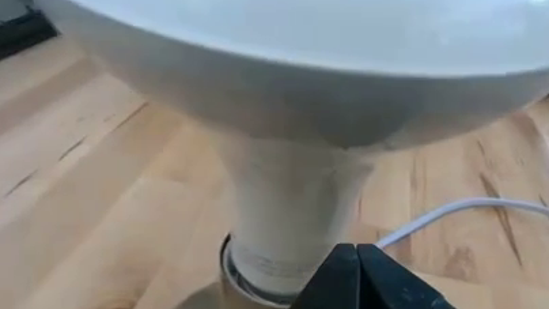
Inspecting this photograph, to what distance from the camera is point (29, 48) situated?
448 millimetres

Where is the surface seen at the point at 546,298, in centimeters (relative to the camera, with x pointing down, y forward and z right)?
(8.5, 23.9, 16.2)

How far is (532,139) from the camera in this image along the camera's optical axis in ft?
1.329

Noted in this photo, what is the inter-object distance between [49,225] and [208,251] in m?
0.089

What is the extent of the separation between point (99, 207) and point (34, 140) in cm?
9.0

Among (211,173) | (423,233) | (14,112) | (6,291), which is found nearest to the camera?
(6,291)

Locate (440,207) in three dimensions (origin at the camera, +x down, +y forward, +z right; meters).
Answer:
(0.038, 0.301, 0.119)

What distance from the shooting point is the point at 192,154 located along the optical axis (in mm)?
329

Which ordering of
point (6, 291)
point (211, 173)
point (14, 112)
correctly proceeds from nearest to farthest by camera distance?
point (6, 291) < point (211, 173) < point (14, 112)

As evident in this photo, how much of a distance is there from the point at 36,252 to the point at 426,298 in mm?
226

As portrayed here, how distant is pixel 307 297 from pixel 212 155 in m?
0.263

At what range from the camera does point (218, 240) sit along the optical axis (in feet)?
0.844

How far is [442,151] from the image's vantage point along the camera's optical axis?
1.207 ft

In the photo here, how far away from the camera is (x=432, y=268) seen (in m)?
0.252

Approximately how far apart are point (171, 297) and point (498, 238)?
0.211 meters

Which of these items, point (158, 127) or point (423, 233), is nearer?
point (423, 233)

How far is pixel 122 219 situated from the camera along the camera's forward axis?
0.868 ft

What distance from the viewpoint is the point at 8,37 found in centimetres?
42.7

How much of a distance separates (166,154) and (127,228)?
3.08 inches

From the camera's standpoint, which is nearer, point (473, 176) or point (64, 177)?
point (64, 177)

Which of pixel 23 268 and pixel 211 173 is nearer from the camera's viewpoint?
pixel 23 268

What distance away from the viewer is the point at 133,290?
223mm

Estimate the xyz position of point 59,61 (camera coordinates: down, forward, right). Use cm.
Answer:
(-8.3, 43.1, -19.5)
